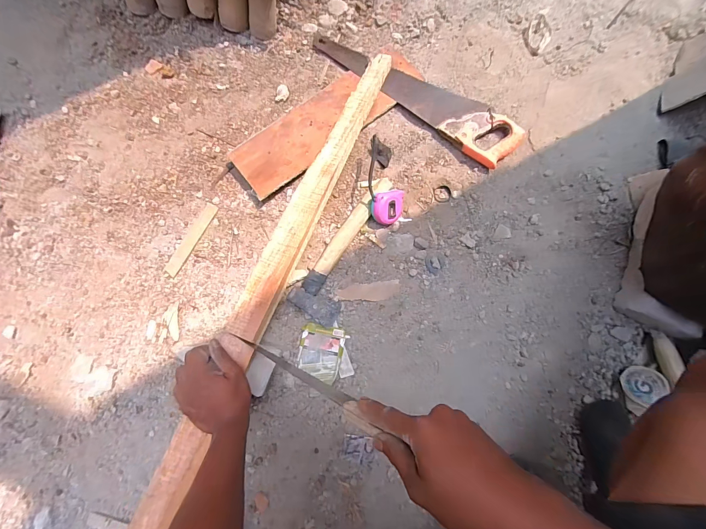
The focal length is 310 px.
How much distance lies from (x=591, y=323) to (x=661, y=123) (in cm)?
49.9

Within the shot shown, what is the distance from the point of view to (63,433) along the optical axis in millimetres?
570

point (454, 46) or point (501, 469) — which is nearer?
point (501, 469)

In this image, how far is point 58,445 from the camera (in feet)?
1.862

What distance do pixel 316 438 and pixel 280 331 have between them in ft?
0.677

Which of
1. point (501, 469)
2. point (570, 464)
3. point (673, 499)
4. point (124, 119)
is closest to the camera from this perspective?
point (501, 469)

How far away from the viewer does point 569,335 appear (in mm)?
613

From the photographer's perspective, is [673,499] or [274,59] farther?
[274,59]

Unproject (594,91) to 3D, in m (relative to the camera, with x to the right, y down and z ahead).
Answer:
(0.578, -0.414, 0.736)

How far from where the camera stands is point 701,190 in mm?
460

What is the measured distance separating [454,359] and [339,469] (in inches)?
11.50

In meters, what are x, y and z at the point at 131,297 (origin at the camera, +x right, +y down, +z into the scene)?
(-0.447, 0.067, 0.622)

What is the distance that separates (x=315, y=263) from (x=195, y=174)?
1.076ft

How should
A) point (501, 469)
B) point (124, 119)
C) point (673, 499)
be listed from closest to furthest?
point (501, 469) → point (673, 499) → point (124, 119)

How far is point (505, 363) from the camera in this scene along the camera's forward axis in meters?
0.590

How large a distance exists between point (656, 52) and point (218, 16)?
1.060m

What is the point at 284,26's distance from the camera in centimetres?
71.8

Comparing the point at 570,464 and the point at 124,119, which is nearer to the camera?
the point at 570,464

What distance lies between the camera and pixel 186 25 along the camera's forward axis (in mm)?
709

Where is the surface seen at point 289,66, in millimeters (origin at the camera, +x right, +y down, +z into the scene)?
(-147, -456, 708)

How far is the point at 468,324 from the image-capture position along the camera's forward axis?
0.616 metres

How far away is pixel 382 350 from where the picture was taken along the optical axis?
606mm

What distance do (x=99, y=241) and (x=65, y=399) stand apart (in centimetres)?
31.1
